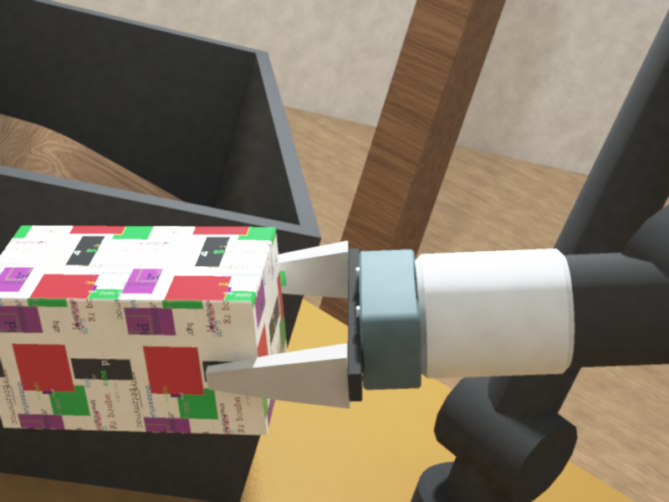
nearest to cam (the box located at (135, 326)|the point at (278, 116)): the box located at (135, 326)
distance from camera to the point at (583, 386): 2845 millimeters
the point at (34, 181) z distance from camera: 691 millimeters
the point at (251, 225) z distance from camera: 724 millimeters
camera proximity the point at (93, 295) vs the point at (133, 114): the point at (93, 295)
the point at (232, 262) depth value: 527 millimeters
